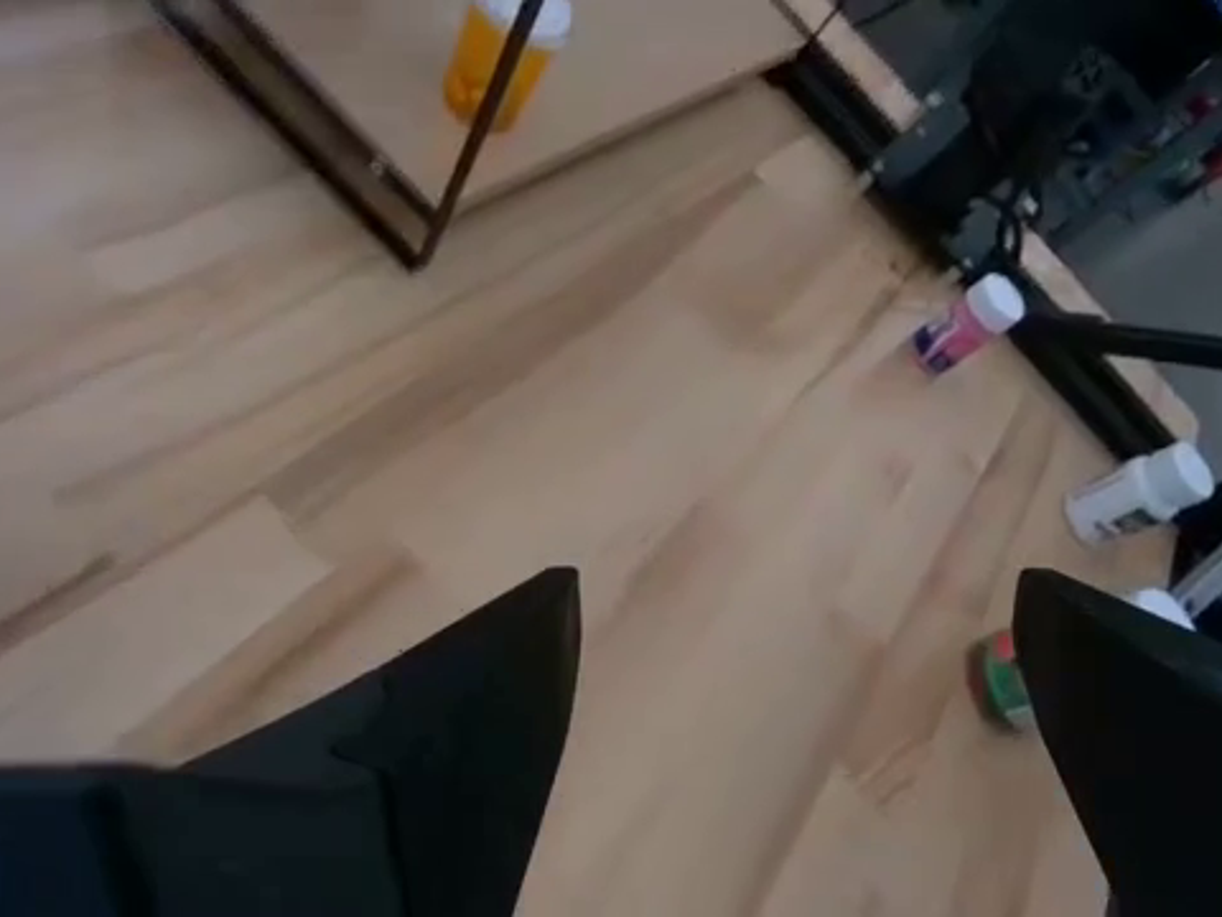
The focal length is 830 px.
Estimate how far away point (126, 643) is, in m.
0.28
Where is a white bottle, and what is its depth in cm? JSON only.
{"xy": [1162, 482], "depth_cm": 58.3}
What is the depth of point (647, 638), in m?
0.39
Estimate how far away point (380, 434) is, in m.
0.36
